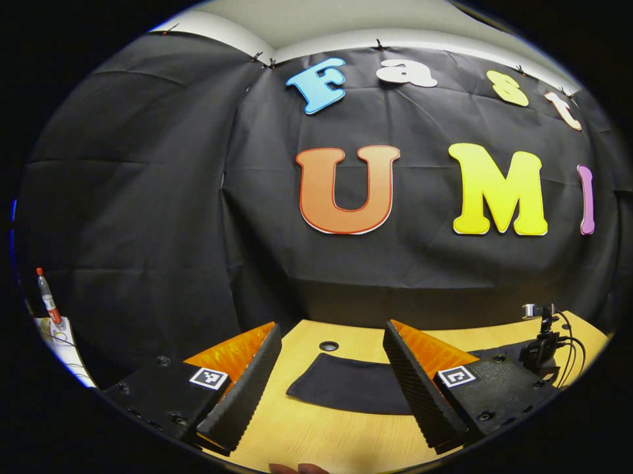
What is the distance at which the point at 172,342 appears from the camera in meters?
0.466

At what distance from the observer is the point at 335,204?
56.5 centimetres

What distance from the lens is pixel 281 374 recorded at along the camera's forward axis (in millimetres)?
340

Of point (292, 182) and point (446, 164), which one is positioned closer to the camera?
point (446, 164)

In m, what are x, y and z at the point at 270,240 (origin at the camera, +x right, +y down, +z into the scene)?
(-0.140, 0.012, 0.620)

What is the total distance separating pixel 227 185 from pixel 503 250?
862 mm

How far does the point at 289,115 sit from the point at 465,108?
0.601 meters

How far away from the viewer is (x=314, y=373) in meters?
0.335

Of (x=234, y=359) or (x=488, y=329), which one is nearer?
(x=234, y=359)

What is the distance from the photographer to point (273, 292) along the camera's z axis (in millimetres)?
666

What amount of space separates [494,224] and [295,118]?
0.731 m

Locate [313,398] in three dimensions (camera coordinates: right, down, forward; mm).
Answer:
(-14, 313, 259)

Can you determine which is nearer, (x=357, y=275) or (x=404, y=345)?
(x=404, y=345)

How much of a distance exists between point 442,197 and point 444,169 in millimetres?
89

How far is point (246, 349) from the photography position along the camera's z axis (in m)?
0.101

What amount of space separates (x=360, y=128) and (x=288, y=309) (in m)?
0.698

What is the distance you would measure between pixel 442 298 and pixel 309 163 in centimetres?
57.9

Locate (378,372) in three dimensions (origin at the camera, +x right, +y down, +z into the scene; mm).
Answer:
(118, 314, 332)

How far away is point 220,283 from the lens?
0.620m

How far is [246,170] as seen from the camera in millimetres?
632

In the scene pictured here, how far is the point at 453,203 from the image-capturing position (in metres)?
0.445
